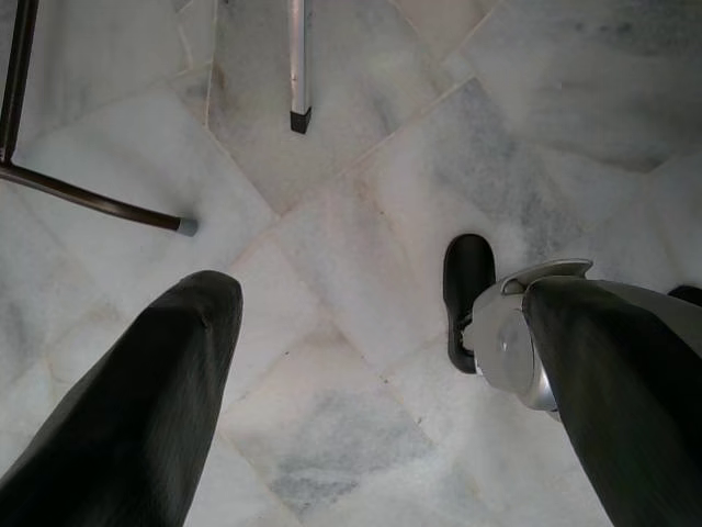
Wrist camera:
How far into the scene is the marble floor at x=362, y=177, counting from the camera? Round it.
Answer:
61 centimeters.
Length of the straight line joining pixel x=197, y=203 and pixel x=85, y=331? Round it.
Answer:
26 centimeters.
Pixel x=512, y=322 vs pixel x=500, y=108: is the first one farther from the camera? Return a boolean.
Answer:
False
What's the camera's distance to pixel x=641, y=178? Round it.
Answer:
58 centimeters.
